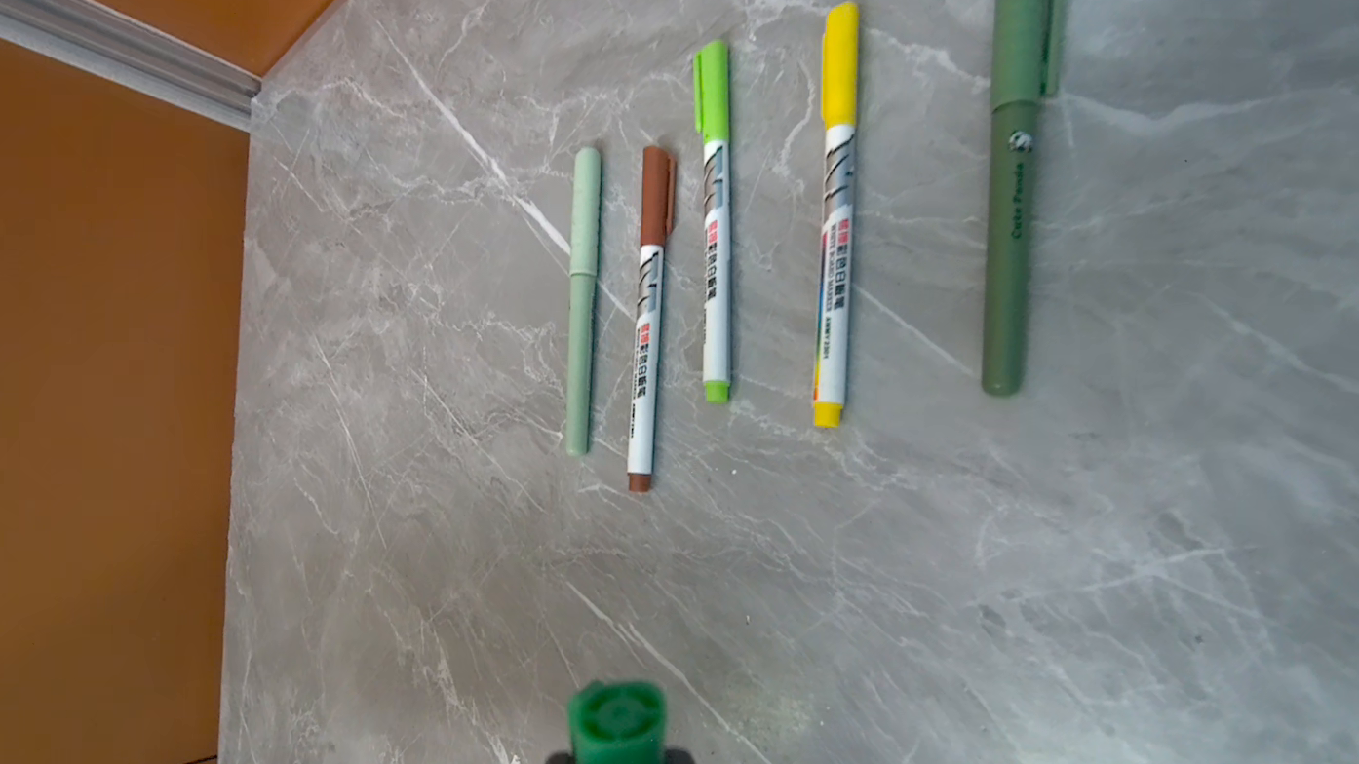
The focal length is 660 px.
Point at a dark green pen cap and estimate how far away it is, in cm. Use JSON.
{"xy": [614, 715], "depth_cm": 8.8}
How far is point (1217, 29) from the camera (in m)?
0.176
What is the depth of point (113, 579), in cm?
57.8
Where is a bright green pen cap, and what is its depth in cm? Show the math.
Pixel: (712, 61)
Edge pixels: (712, 42), (712, 140)
Apparent span = 140 - 42 = 98 px
Real span ~ 4.0 cm
Depth = focal length * real span / apparent span = 660 * 4.0 / 98 = 26.9 cm
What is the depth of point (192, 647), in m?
0.615
